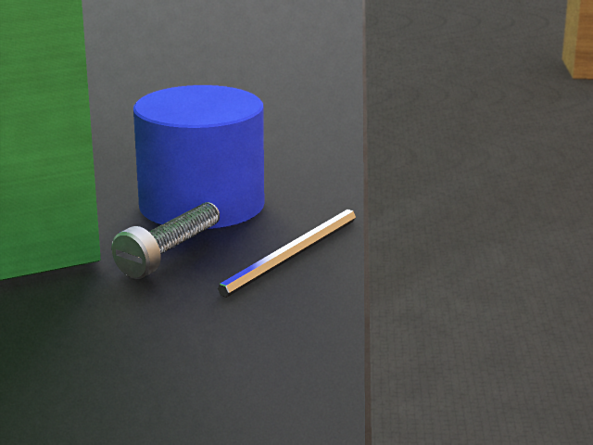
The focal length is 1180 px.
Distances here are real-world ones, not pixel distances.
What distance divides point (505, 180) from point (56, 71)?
2.389m

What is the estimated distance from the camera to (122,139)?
23.04 inches

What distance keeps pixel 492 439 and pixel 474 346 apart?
28.1 cm

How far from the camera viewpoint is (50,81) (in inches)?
16.47

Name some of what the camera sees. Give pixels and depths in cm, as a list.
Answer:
- cylinder (199, 153): 47.1 cm

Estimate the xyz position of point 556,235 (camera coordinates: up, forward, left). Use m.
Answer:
(-0.028, 2.457, -0.540)

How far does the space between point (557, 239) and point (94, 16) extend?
5.820ft

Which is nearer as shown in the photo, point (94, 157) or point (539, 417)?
point (94, 157)

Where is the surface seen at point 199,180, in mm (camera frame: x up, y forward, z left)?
(17, 476, 39)

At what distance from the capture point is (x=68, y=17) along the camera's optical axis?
412 millimetres

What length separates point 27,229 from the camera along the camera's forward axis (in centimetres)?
43.5

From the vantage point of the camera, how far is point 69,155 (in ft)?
1.417

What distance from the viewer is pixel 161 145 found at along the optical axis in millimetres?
474

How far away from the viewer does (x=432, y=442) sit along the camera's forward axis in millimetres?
1776

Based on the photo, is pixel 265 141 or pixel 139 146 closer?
pixel 139 146

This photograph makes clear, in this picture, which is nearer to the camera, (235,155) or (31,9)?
(31,9)

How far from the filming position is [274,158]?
1.844ft

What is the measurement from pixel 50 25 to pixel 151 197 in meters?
0.100
